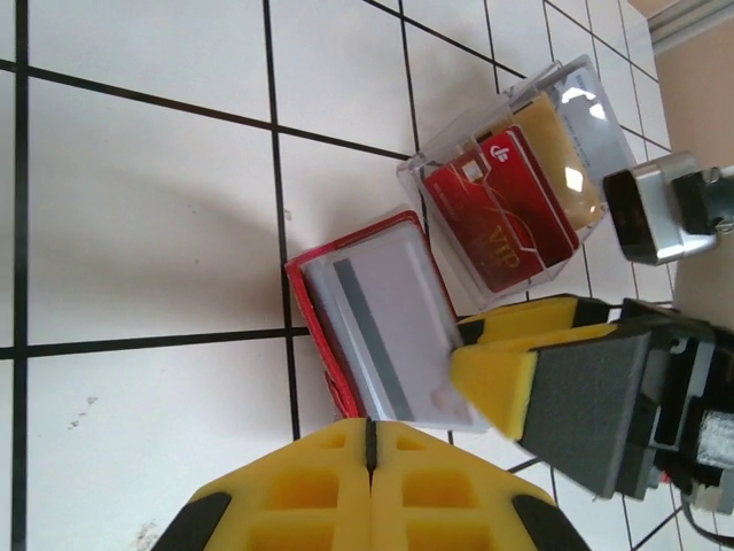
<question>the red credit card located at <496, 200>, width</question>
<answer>Roughly 6.1 cm.</answer>
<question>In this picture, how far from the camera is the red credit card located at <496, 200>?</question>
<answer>Roughly 26.5 cm from the viewpoint.</answer>
